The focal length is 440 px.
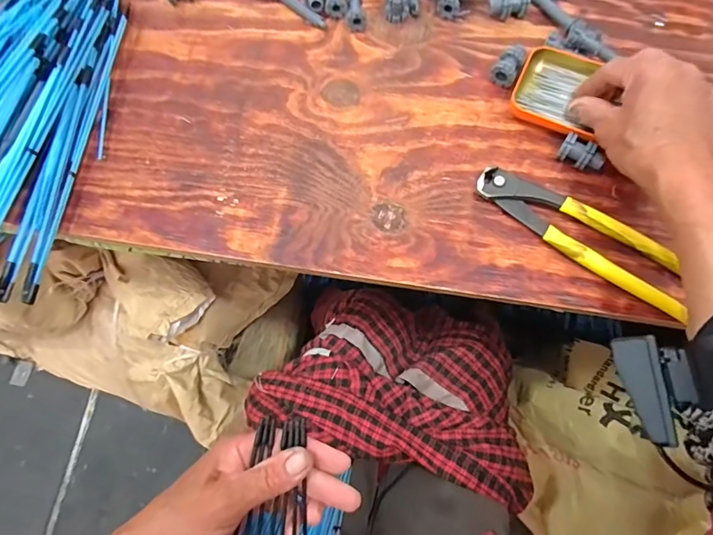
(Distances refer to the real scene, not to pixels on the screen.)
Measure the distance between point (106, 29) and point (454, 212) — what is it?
1.308 ft

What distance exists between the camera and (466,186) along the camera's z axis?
396 mm

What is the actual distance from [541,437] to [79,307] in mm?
870

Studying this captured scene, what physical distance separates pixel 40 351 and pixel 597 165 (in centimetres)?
115.4

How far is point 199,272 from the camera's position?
67.2 cm

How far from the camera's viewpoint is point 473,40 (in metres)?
0.46

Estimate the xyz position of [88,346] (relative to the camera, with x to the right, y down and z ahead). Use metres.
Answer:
(-0.532, 0.158, 0.897)

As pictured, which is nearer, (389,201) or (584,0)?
(389,201)

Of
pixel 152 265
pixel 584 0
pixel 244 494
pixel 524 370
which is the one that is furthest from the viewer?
pixel 524 370

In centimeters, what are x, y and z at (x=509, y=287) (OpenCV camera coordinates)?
(12.7, 1.6, 36.2)

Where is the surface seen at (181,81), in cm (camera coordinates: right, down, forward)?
(-17.4, -18.5, 45.5)

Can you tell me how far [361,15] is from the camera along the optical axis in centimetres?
45.1

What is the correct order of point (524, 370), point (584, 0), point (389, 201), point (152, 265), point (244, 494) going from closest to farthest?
point (244, 494) → point (389, 201) → point (584, 0) → point (152, 265) → point (524, 370)

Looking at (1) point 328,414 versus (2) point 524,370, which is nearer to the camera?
(1) point 328,414

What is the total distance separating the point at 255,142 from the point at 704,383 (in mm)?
393

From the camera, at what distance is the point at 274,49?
0.47 m

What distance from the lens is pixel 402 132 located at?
422mm

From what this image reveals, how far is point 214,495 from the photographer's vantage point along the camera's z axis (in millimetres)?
287

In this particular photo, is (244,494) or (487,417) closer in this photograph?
(244,494)

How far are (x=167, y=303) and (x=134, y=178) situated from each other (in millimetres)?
267

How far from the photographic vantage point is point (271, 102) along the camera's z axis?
44.1 centimetres

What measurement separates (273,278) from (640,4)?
24.17 inches

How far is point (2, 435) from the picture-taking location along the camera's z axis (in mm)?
1167
